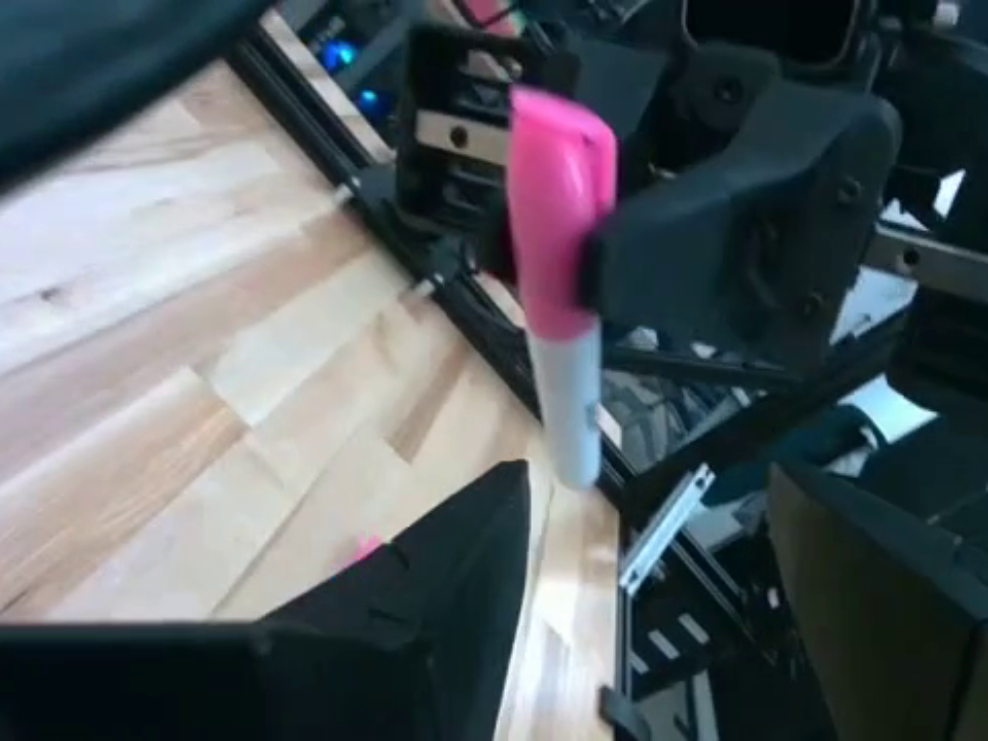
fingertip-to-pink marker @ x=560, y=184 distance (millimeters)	51
